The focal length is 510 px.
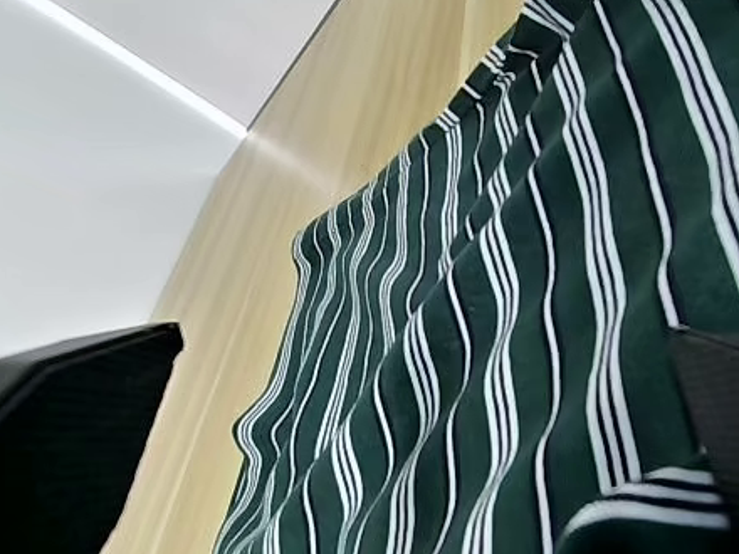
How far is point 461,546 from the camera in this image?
13.0 cm

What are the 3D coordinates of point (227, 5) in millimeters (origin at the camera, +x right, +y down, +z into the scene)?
(-212, -409, 796)

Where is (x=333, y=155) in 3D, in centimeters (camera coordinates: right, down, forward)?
(-2.9, -10.2, 43.0)

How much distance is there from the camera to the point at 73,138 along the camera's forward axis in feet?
2.64

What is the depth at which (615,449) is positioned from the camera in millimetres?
107

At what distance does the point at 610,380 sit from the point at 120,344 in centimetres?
10.2

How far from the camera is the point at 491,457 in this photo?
0.14 meters

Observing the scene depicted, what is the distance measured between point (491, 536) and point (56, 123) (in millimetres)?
882

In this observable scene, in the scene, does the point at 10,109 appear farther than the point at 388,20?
Yes

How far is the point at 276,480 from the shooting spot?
260mm

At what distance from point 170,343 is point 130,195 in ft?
2.68

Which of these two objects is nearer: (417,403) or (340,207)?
(417,403)

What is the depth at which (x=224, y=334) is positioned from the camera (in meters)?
0.44

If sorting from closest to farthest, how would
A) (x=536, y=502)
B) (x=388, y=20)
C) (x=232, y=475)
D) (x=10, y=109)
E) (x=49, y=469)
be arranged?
(x=49, y=469) < (x=536, y=502) < (x=232, y=475) < (x=388, y=20) < (x=10, y=109)

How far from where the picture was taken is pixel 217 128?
0.95 meters

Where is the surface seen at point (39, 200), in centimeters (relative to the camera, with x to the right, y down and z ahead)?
(-45.4, -10.6, 75.3)

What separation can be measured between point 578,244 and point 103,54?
94.1cm

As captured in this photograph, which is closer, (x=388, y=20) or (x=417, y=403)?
(x=417, y=403)

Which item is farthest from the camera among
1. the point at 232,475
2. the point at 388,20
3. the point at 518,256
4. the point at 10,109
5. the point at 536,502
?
the point at 10,109

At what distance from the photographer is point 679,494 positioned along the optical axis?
0.07m

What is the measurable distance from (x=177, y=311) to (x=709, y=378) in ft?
2.11

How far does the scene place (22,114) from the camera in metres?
0.77
